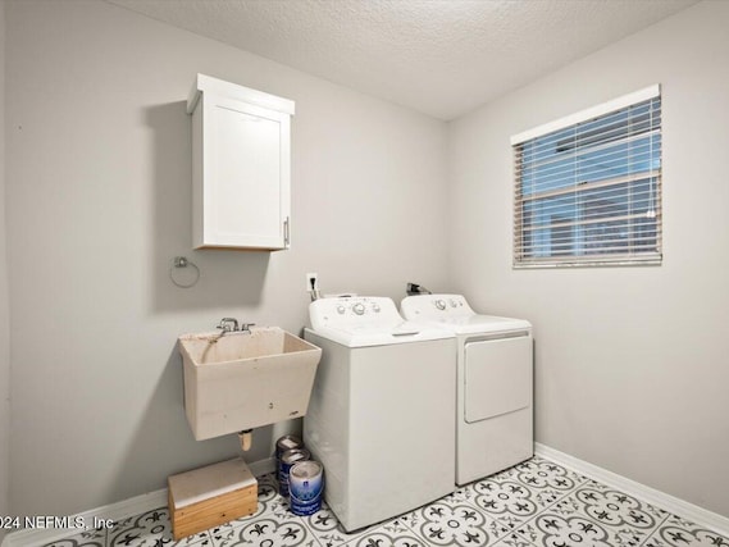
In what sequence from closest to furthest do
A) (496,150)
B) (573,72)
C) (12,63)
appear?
(12,63)
(573,72)
(496,150)

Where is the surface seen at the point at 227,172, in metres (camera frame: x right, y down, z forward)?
(-0.69, -0.51, 1.90)

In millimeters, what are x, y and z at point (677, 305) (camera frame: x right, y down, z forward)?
(1595, 163, 1813)

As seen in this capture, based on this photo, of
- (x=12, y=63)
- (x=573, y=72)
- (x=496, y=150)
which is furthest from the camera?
(x=496, y=150)

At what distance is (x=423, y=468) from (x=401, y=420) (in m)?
0.30

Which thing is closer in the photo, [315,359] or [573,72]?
[315,359]

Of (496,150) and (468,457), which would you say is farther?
(496,150)

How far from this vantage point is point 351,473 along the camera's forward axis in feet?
5.68

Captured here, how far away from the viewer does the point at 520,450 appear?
2306mm

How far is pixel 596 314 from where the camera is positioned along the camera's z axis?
7.02 ft

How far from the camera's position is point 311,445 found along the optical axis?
7.07 ft

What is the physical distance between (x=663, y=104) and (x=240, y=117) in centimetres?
219

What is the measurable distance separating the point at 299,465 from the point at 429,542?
2.49 feet

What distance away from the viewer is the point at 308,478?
190 cm

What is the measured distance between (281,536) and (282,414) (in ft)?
1.74

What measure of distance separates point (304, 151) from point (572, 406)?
2.37 metres

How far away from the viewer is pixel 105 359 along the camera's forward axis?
1.88m

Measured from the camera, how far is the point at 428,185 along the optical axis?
3.09 meters

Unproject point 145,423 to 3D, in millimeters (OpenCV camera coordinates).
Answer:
(-1125, 773, 1968)

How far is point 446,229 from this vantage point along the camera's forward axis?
3.18 metres

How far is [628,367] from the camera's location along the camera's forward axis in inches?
78.8

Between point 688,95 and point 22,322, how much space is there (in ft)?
10.9
